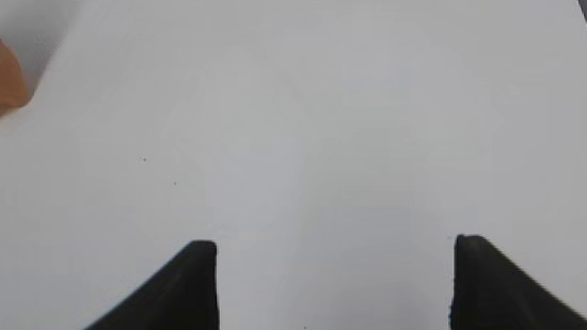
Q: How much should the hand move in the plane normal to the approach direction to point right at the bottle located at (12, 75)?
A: 9.5 in to the left, 1.1 in down
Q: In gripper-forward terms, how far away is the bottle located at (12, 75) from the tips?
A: 11.8 in
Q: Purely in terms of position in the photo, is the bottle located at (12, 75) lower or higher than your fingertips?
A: higher
